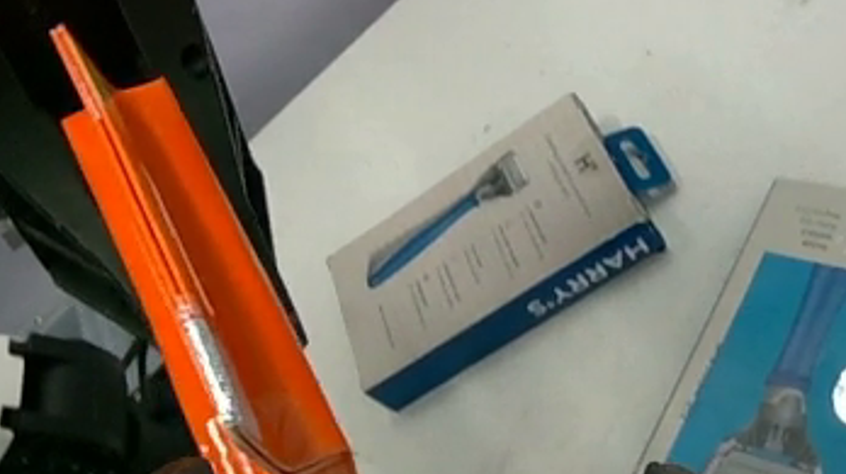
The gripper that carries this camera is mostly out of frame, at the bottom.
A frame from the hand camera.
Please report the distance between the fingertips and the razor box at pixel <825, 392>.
31.7 centimeters
